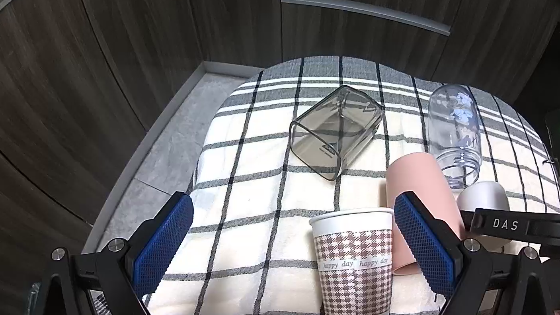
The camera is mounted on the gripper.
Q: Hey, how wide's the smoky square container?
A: roughly 105 mm
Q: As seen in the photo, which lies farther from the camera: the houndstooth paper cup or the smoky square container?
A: the smoky square container
